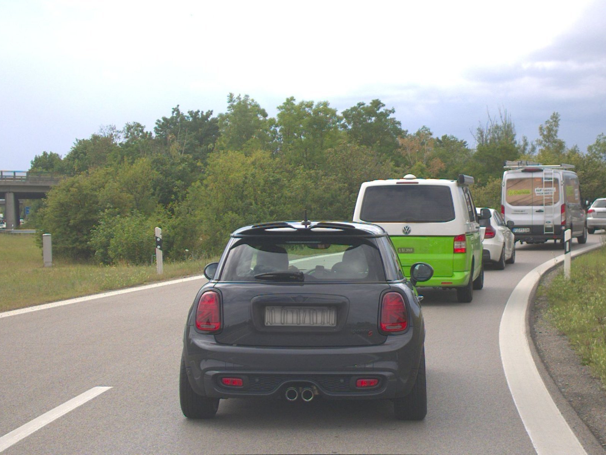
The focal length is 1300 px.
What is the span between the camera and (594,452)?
321 inches

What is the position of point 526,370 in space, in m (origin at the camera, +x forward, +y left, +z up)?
(12.20, -2.10, -1.34)

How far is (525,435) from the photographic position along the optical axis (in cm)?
874

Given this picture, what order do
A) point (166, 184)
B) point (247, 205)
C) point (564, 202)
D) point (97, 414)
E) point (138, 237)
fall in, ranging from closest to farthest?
point (97, 414)
point (564, 202)
point (138, 237)
point (247, 205)
point (166, 184)

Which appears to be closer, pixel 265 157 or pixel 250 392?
pixel 250 392

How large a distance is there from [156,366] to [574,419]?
15.0ft

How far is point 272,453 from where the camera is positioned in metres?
8.14

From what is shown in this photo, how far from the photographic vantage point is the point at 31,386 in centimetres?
1115

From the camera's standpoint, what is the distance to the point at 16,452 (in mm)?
8150

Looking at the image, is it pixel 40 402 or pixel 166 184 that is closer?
pixel 40 402

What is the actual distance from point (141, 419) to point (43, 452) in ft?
4.51

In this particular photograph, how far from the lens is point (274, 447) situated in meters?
8.34

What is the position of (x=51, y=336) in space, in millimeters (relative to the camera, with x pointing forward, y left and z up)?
(15308, 2959, -1280)

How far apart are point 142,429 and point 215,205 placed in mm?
47931

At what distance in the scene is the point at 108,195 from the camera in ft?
182

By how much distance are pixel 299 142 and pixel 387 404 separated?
60913 mm

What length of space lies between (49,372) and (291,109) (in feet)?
184

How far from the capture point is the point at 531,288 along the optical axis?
23.7 metres

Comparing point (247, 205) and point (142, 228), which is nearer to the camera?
point (142, 228)

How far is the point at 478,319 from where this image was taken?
17.5 m

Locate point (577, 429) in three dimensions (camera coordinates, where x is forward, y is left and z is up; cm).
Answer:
(897, -190, -139)

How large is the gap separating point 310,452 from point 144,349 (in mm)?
6010

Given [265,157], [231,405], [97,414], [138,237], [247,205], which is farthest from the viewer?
[265,157]
